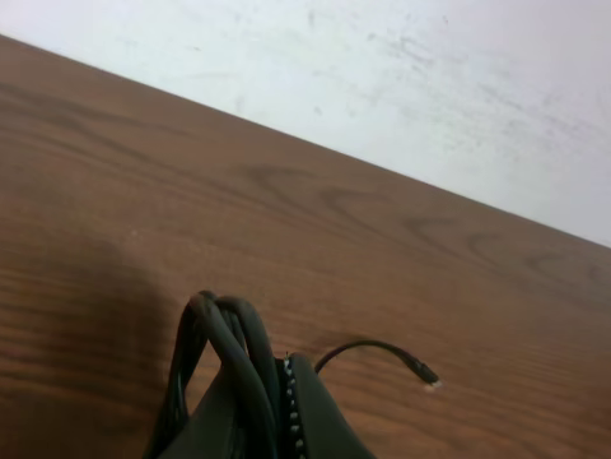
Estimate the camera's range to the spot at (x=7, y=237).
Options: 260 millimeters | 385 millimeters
260 millimeters
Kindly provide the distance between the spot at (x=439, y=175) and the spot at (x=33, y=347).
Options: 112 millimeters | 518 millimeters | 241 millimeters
518 millimeters
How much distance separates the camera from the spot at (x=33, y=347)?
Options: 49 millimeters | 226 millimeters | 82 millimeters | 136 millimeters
226 millimeters
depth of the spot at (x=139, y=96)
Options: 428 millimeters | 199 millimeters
428 millimeters
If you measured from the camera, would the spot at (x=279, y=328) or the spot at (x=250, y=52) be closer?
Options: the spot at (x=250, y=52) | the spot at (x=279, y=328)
the spot at (x=279, y=328)
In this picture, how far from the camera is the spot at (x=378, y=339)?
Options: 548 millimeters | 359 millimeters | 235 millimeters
359 millimeters
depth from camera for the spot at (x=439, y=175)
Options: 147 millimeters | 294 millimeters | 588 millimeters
588 millimeters
